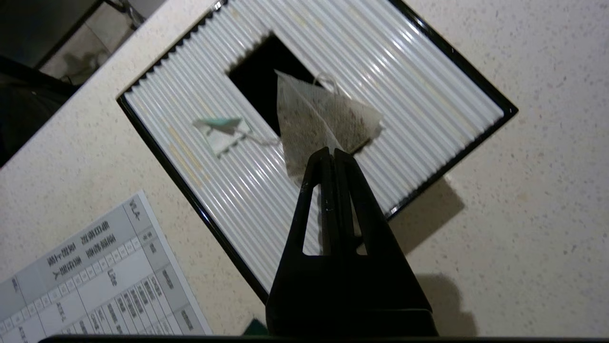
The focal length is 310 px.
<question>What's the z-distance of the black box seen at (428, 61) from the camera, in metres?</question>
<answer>0.133 m.</answer>
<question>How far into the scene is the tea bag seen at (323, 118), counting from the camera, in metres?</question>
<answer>0.136 m.</answer>
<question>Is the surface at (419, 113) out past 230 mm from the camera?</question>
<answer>No.</answer>
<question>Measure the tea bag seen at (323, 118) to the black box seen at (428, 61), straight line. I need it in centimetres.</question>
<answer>5.1 cm.</answer>
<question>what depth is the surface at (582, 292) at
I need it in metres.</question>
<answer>0.244 m.</answer>
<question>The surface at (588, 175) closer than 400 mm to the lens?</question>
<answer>Yes.</answer>
